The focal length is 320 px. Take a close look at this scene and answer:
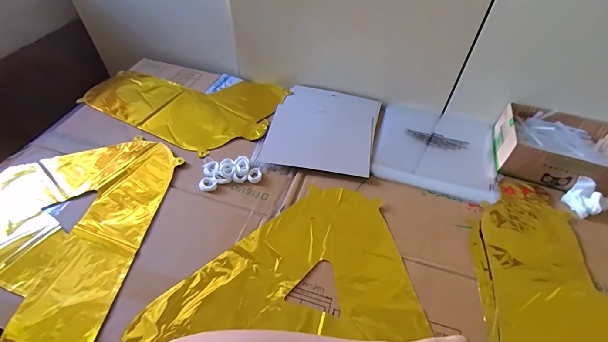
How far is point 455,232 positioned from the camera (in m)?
0.493

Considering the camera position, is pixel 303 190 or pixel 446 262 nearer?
pixel 446 262

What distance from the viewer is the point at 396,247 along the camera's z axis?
1.553ft

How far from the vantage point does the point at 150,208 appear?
19.83 inches

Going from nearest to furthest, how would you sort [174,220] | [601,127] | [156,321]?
[156,321]
[174,220]
[601,127]

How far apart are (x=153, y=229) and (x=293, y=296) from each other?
0.234 metres

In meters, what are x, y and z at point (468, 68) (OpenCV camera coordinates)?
(0.307, -0.192, 0.599)

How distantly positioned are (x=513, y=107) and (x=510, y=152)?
109 millimetres

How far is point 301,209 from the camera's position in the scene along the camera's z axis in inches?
19.99

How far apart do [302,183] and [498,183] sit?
13.34 inches

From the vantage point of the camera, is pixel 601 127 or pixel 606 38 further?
pixel 601 127

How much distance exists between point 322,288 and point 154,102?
515 millimetres

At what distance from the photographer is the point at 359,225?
1.614 ft

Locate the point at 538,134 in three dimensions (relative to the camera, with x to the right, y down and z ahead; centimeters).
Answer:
(41.1, -6.4, 56.2)

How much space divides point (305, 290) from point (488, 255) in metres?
0.272

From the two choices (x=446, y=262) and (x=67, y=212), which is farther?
(x=67, y=212)

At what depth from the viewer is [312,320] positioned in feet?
1.329

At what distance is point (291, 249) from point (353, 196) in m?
0.138

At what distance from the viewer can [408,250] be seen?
47.2cm

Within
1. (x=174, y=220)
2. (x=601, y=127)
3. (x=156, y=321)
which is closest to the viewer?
(x=156, y=321)

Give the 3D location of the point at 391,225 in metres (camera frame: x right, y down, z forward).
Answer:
(0.135, 0.084, 0.498)

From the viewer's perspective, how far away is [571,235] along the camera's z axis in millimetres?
491

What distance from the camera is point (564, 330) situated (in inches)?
16.04
